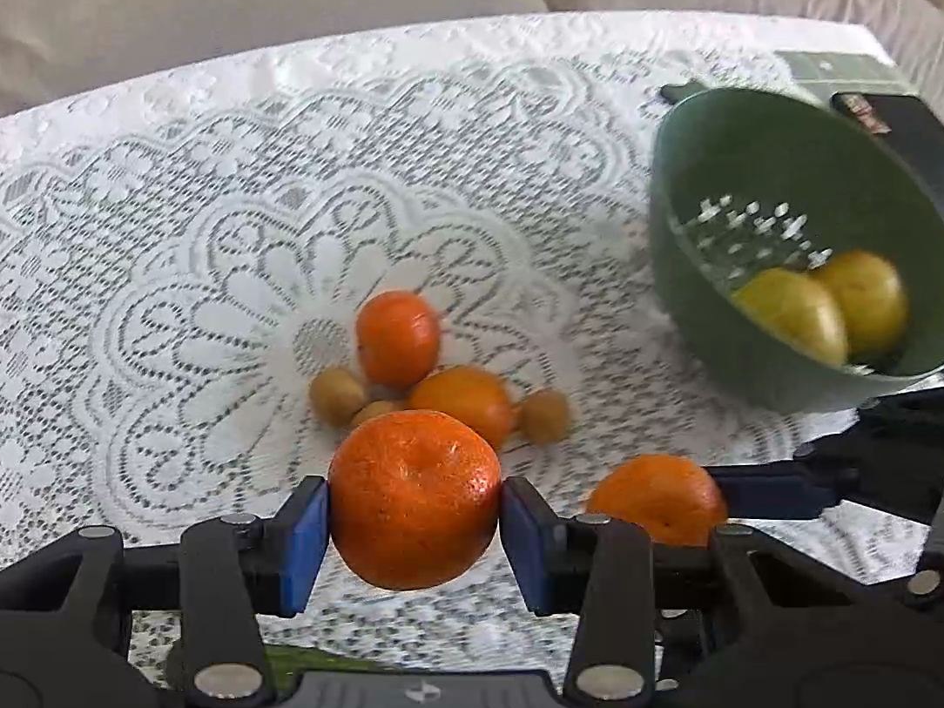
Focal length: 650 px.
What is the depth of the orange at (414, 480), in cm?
15.4
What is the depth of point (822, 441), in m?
0.166
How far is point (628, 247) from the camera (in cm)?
36.1
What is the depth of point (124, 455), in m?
0.288
